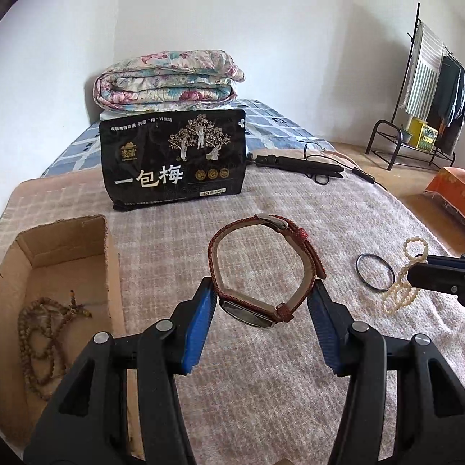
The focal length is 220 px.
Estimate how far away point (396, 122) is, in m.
1.685
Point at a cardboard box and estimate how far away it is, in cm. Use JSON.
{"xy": [78, 255], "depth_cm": 21.9}
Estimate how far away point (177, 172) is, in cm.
32.7
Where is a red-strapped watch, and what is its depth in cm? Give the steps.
Position in the image: (250, 310)
Edges: (214, 287), (316, 253)
Size in the image = √((316 - 214)² + (287 - 253)²) = 108 px
Real size ≈ 5.5 cm
Distance = focal length · real size / size in the image = 220 · 5.5 / 108 = 11.2 cm
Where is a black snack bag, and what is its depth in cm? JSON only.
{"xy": [162, 156], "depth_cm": 30.5}
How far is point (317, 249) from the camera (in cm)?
31.2
